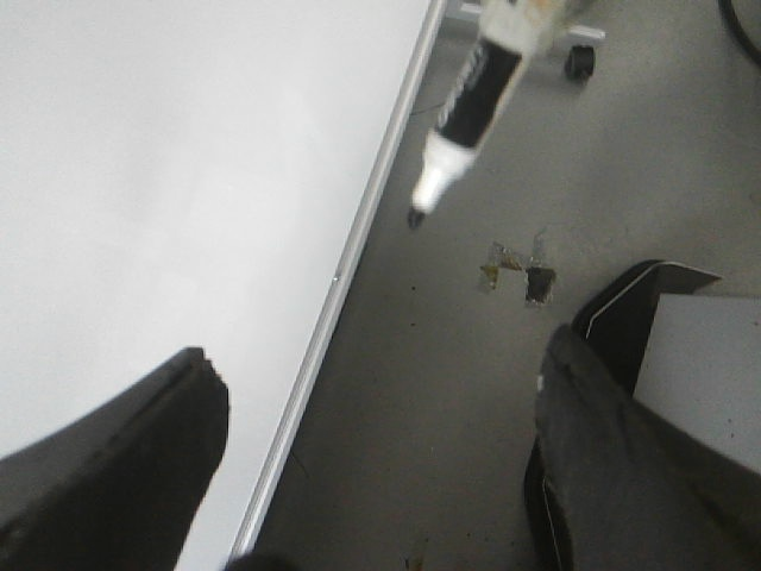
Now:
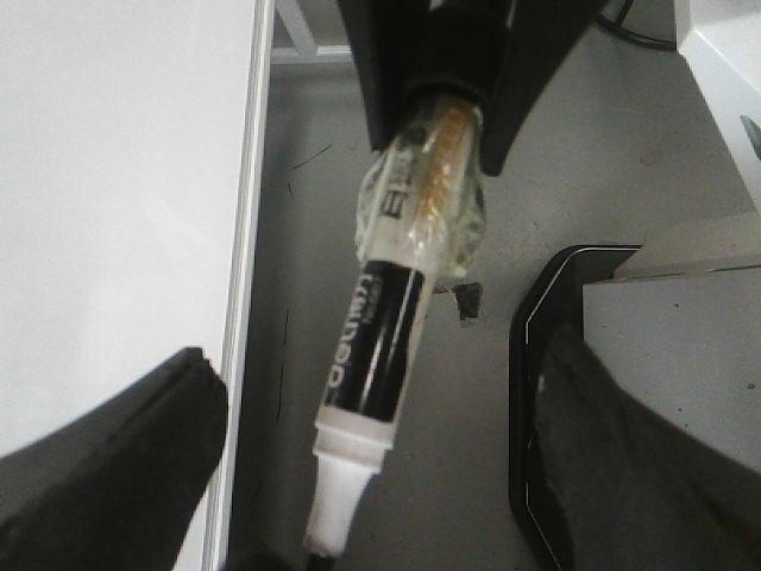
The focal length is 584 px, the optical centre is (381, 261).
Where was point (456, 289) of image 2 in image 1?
[529, 270]
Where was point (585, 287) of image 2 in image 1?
[663, 296]
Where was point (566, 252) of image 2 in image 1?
[651, 262]
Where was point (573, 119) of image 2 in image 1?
[692, 140]
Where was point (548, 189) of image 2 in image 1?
[648, 201]
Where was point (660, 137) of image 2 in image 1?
out of view
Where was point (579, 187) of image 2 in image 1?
[679, 206]
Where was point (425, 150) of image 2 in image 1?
moved
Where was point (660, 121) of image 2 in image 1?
out of view
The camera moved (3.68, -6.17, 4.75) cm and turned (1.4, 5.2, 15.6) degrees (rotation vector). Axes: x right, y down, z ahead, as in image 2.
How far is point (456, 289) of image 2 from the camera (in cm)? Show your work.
Match in image 1: (529, 270)
Lens distortion: small
With the camera's turn undone = (529, 270) rotated by (-1.4, -5.2, -15.6) degrees = (473, 252)
Parallax in y = 252 - 289 = -37 px
Pixels from centre = 252 - 261 = -9 px
Depth = (focal length · move down - pixels from centre · move ahead) / parallax = (584 · (-6.17) - (-9) · 4.75) / (-37) = (-3603.28 - (-42.75)) / (-37) = -3560.53 / (-37) = 96.2 cm
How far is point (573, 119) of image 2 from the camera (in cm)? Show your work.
Match in image 1: (692, 140)
Lens distortion: small
With the camera's turn undone = (692, 140) rotated by (-1.4, -5.2, -15.6) degrees = (587, 91)
Parallax in y = 91 - 119 = -28 px
Pixels from centre = 91 - 261 = -170 px
Depth = (focal length · move down - pixels from centre · move ahead) / parallax = (584 · (-6.17) - (-170) · 4.75) / (-28) = (-3603.28 - (-807.5)) / (-28) = -2795.78 / (-28) = 99.8 cm
